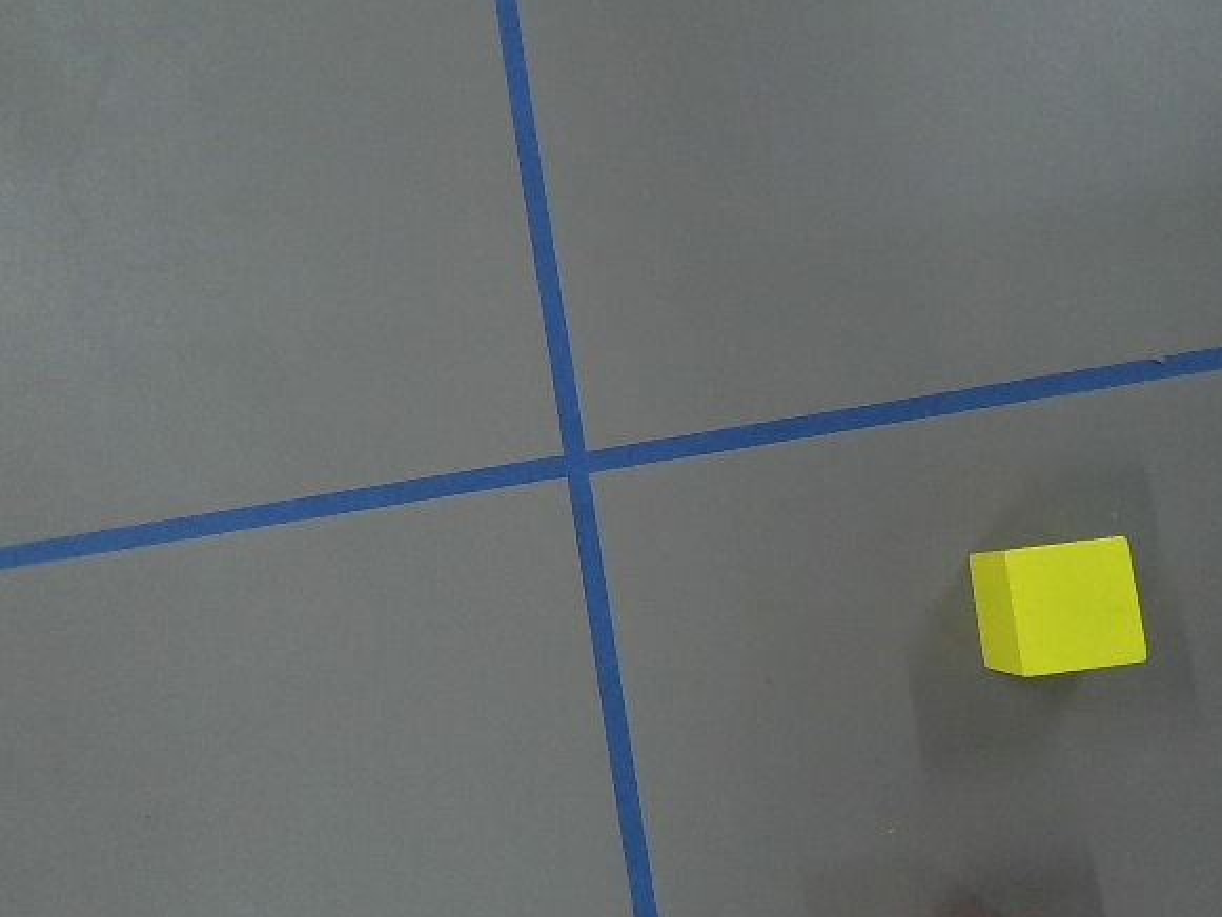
For a two-finger grasp, how wide is the yellow block? In cm, please. Round it.
Answer:
roughly 6 cm
Tell me the distance from the viewpoint to the yellow block. In cm, please. Round it.
Answer:
roughly 38 cm
Estimate the true distance between the yellow block near x=1058, y=606 and the central blue tape crossing near x=642, y=852. In cm, please. Round it.
Answer:
roughly 20 cm
Please report the distance between the lens and the central blue tape crossing near x=642, y=852. In cm, please. Round it.
Answer:
roughly 42 cm
